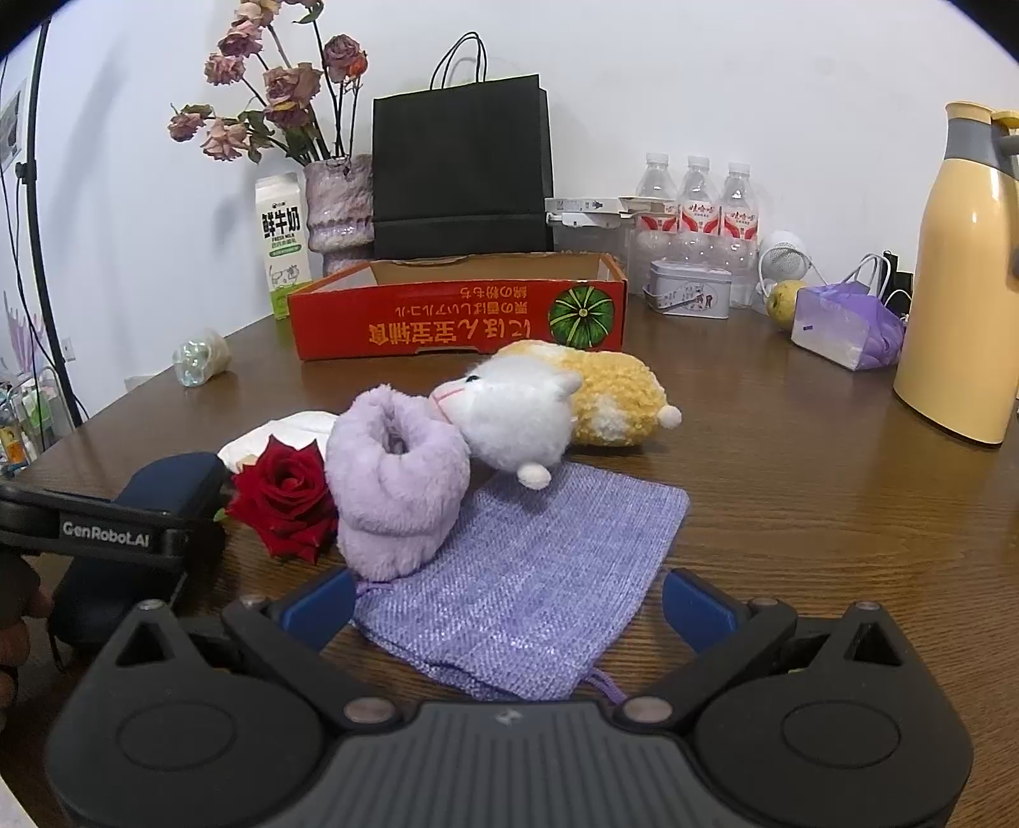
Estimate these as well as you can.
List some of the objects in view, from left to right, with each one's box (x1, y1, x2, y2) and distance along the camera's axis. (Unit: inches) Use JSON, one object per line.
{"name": "clear plastic bottle", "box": [172, 329, 231, 387], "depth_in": 16.0}
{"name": "red rose", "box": [227, 436, 338, 563], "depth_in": 7.3}
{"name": "milk carton", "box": [255, 173, 312, 319], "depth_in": 23.0}
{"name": "red cardboard box", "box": [288, 253, 627, 360], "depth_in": 16.0}
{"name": "fluffy lavender slipper", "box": [325, 385, 470, 581], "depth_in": 6.4}
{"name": "purple drawstring pouch", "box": [355, 463, 689, 701], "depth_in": 6.8}
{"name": "black paper bag", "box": [373, 75, 553, 259], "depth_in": 21.8}
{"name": "white plush toy", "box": [431, 355, 583, 489], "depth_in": 7.5}
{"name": "yellow plush toy", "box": [499, 340, 681, 446], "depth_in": 9.5}
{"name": "clear plastic bottle", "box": [635, 153, 678, 203], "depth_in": 22.9}
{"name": "clear plastic bottle", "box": [678, 156, 720, 265], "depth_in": 22.3}
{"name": "clear plastic bottle", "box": [716, 163, 759, 307], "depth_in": 21.8}
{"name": "purple drawstring pouch", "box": [792, 281, 905, 371], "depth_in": 15.5}

